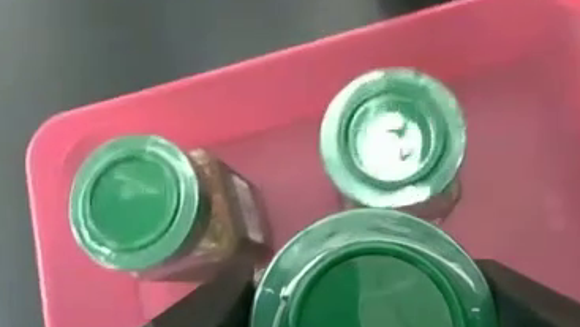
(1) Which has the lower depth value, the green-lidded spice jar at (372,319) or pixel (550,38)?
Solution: the green-lidded spice jar at (372,319)
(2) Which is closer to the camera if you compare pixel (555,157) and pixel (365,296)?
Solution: pixel (365,296)
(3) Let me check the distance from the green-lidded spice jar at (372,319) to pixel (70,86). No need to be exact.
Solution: 0.28 m
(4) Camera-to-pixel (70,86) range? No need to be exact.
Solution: 0.32 m
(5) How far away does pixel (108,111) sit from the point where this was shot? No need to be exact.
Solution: 0.23 m
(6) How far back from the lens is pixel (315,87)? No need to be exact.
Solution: 0.25 m
